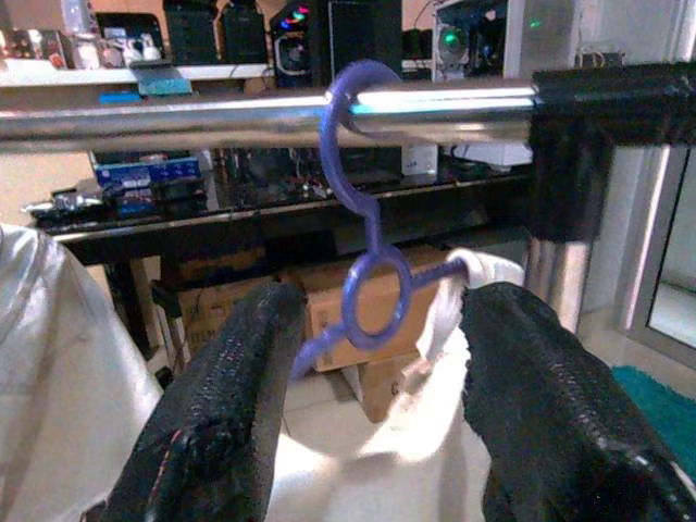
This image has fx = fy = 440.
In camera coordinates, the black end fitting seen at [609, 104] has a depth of 12.9 cm.
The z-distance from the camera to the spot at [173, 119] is 16.8 cm.
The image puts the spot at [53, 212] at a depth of 95.8 cm.
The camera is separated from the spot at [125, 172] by 120.8 cm.
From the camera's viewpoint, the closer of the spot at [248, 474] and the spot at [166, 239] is the spot at [248, 474].
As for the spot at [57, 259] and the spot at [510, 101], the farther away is the spot at [57, 259].
